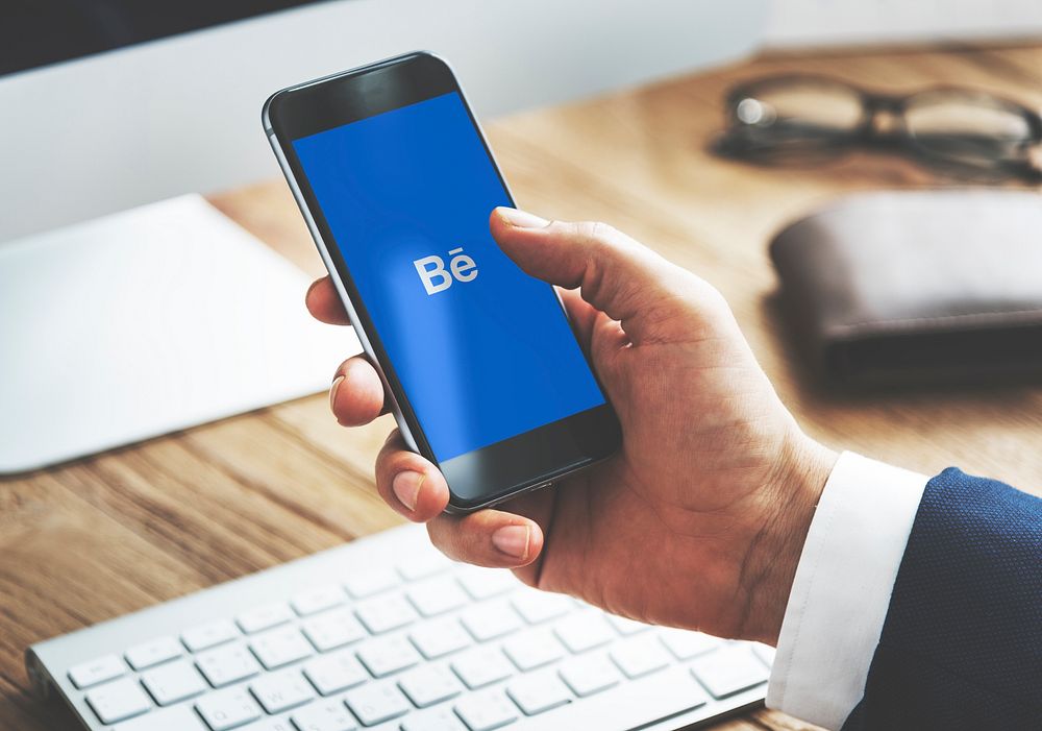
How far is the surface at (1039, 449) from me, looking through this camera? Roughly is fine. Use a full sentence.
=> The surface at (1039, 449) has a depth from the camera of 59 cm.
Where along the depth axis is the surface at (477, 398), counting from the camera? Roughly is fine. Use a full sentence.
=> In this image, the depth of the surface at (477, 398) is roughly 51 cm.
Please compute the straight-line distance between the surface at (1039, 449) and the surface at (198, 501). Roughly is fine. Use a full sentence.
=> The distance separating the surface at (1039, 449) and the surface at (198, 501) is roughly 27 cm.
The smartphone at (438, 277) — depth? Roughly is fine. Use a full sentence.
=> As far as I can tell, the smartphone at (438, 277) is 51 cm from the camera.
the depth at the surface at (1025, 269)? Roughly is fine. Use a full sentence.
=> Seen from the camera, the surface at (1025, 269) lies at a depth of 61 cm.
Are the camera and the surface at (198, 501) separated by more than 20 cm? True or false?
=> true
